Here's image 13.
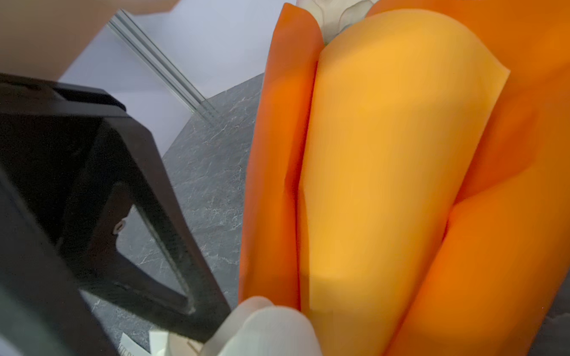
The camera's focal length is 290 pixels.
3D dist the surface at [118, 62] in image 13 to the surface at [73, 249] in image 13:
63cm
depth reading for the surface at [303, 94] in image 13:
16cm
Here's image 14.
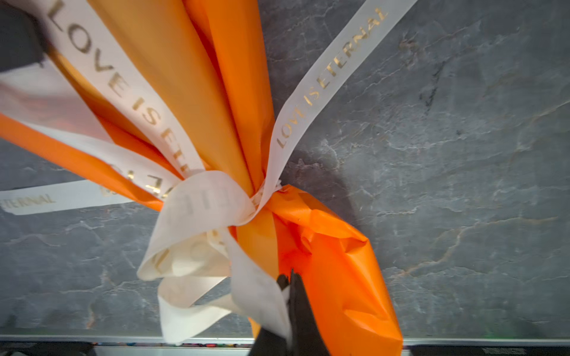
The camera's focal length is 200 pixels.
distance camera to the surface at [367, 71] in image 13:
12cm
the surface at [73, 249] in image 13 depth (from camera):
11cm
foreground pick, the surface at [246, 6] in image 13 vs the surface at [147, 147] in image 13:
the surface at [147, 147] in image 13
